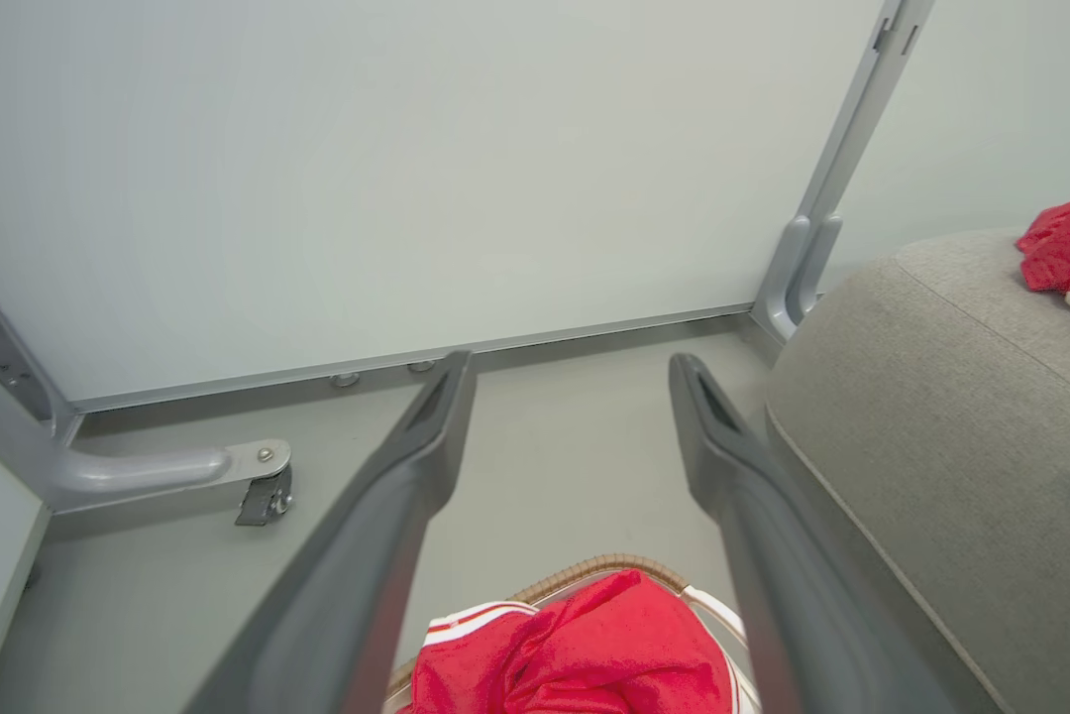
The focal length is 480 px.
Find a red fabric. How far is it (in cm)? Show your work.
Pixel: (612, 653)
Endpoints: (442, 642), (714, 642)
Apparent span = 714 - 442 = 272 px
Actual span ≈ 17.7 cm
Distance from the camera = focal length × actual span / apparent span = 480 × 17.7 / 272 = 31.2 cm
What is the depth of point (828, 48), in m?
0.563
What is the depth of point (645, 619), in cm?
31.9
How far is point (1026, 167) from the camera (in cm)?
83.6
